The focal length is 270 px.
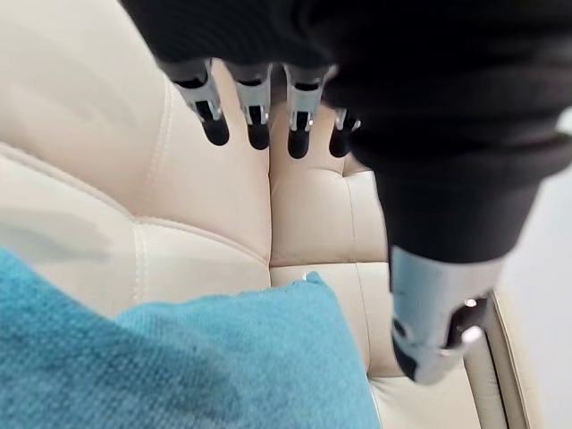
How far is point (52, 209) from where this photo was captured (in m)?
0.144

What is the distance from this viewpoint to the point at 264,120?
0.168 metres

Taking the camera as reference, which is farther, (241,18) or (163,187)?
(163,187)

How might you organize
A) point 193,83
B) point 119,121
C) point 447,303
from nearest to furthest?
point 447,303
point 193,83
point 119,121

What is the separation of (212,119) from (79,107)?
0.102 metres

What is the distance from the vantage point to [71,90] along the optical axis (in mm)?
171

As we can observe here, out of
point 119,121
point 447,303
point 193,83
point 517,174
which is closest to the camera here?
point 517,174

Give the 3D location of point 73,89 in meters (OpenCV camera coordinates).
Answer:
(-0.141, -0.086, 0.173)

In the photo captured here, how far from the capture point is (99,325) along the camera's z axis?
66 millimetres

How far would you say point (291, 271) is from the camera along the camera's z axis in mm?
526

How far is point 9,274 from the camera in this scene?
0.212 feet

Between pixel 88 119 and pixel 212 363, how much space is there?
0.656 feet

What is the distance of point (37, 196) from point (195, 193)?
145 mm

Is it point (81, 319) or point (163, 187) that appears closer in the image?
point (81, 319)

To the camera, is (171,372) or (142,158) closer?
(171,372)

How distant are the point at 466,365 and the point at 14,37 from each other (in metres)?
0.692

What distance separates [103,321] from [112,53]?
0.756ft

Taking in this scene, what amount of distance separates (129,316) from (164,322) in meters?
0.020

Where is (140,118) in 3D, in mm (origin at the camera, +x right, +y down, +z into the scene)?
(-130, -89, 229)

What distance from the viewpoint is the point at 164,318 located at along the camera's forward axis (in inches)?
3.46

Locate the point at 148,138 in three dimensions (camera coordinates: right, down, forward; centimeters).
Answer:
(-12.6, -7.3, 23.5)

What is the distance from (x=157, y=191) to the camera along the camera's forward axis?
0.236 m

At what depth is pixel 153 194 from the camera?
0.231 metres
